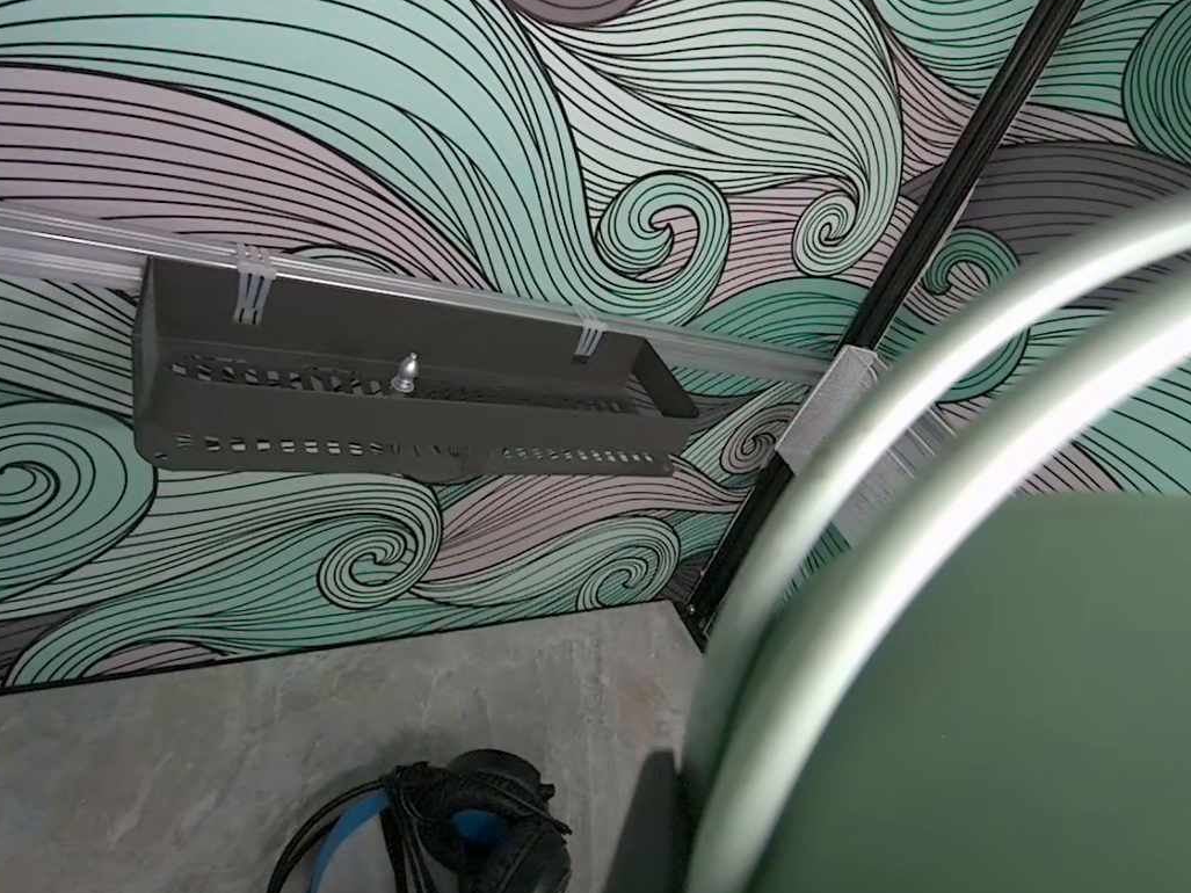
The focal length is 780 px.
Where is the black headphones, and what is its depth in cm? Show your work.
Pixel: (427, 883)
Edge pixels: (268, 884), (568, 884)
Apparent size = 568 - 268 = 300 px
Physical size ≈ 23.1 cm
Depth = focal length * physical size / apparent size = 780 * 23.1 / 300 = 60.1 cm
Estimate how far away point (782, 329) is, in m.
0.91
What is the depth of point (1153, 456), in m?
0.73
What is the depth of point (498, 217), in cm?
65.0
